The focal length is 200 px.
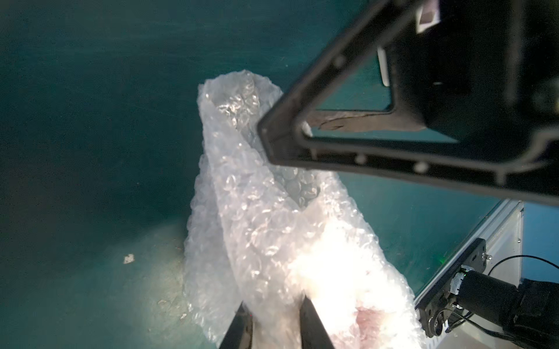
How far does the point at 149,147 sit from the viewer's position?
0.127m

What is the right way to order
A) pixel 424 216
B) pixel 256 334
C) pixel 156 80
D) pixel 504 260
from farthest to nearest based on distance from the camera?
pixel 504 260 > pixel 424 216 > pixel 156 80 > pixel 256 334

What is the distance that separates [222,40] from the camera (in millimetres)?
138

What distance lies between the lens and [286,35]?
0.157m

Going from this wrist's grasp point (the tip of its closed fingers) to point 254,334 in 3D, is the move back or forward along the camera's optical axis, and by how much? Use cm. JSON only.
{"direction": "back", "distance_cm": 1.8}

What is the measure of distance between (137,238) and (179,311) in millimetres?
63

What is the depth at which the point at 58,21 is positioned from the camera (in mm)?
103

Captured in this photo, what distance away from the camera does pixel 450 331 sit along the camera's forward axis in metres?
0.349

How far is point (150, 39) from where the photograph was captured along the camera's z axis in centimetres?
12.0

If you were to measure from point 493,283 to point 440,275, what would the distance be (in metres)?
0.069

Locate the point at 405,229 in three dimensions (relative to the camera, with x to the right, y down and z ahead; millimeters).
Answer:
(172, 64, 263)

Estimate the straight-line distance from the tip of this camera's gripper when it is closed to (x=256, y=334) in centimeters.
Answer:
2.1

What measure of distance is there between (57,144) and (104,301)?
0.096 m

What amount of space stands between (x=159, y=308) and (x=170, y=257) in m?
0.037

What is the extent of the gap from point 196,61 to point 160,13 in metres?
0.030

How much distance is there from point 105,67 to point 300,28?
140 millimetres

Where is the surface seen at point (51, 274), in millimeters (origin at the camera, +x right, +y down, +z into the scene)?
(-133, 53, 115)

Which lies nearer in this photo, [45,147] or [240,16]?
[45,147]

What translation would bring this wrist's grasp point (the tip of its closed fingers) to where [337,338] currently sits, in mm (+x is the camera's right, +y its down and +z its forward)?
(29, 23, 0)

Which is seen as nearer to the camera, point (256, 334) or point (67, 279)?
point (256, 334)

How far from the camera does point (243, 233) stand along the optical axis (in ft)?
0.273

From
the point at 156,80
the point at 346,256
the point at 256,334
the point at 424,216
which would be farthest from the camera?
the point at 424,216

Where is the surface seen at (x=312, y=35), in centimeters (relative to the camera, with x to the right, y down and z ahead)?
(3.0, -11.5, 16.7)

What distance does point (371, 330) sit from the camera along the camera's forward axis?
0.118 meters

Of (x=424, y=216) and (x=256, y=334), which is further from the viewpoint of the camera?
(x=424, y=216)

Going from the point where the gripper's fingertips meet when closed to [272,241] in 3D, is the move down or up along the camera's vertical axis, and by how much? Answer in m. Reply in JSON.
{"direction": "up", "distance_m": 0.025}

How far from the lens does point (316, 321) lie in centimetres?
7.2
